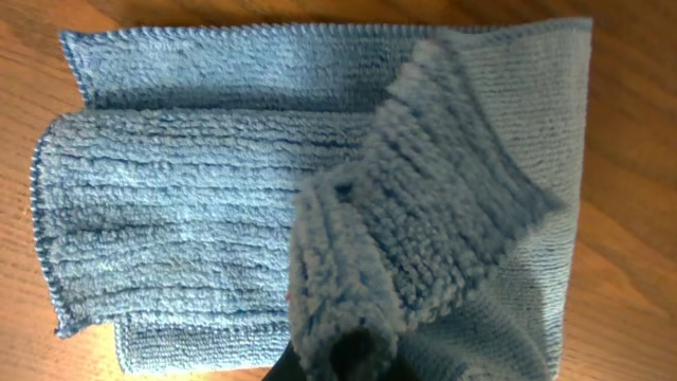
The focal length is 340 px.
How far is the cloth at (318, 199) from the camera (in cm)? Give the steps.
Real span ≈ 19.7 cm
Edge pixels: (33, 199), (577, 199)
Span in the image = 577 - 33 = 544 px
Distance from the camera = focal length × real span / span in the image = 340 × 19.7 / 544 = 12.3 cm
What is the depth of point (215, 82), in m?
0.116
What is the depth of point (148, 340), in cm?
12.8
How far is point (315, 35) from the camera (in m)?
0.115
